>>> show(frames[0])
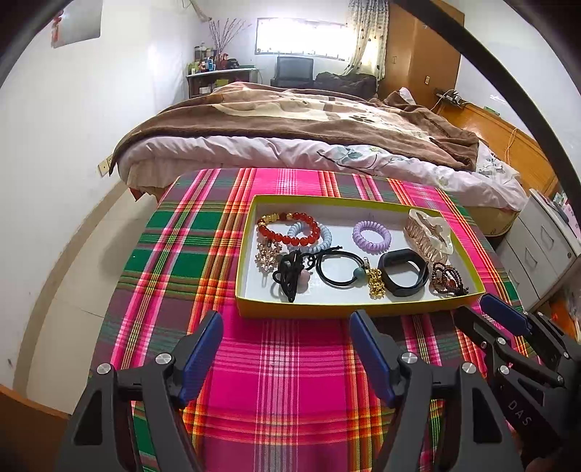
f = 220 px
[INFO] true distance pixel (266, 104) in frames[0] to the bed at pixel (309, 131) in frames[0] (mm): 341
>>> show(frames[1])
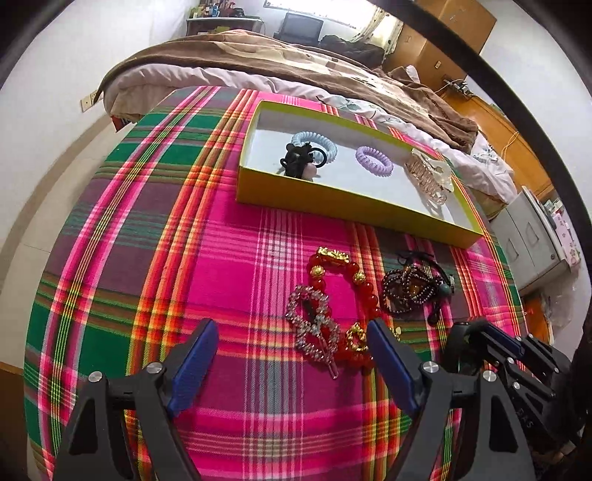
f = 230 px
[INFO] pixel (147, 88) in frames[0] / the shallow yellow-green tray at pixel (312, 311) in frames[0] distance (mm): 2048
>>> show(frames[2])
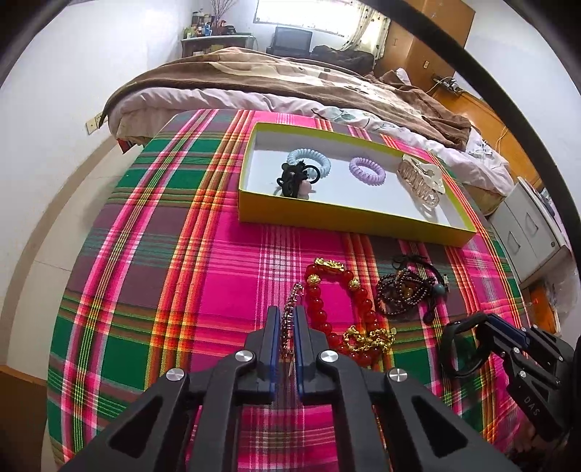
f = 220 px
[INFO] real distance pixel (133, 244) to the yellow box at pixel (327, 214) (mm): 168
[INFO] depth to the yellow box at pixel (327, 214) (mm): 182
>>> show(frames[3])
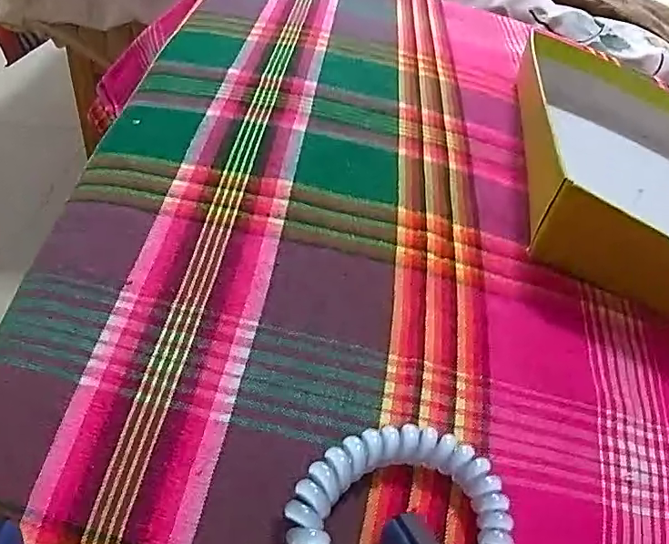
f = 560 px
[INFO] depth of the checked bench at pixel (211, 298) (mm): 154
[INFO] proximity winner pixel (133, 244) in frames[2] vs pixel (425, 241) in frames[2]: pixel (133, 244) in frames[2]
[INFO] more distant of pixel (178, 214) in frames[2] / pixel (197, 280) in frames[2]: pixel (178, 214) in frames[2]
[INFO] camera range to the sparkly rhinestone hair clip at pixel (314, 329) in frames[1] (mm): 125
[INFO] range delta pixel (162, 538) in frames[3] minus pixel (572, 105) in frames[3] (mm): -170
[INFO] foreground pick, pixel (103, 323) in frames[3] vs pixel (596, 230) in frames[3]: pixel (103, 323) in frames[3]
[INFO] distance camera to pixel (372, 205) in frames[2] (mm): 232
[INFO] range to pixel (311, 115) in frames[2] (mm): 564
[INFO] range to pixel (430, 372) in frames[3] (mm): 151
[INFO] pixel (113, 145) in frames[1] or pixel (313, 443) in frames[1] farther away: pixel (113, 145) in frames[1]
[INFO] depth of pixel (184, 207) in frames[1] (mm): 156
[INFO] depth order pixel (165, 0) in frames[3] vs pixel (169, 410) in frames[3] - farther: pixel (165, 0) in frames[3]
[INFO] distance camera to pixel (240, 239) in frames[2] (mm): 179
